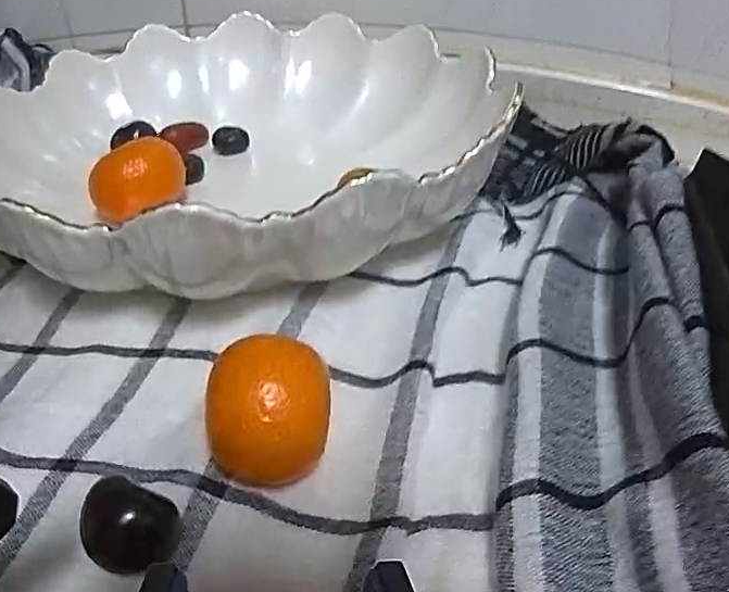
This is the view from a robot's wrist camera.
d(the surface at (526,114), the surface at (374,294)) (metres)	0.20
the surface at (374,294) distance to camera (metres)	0.28
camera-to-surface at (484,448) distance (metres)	0.21
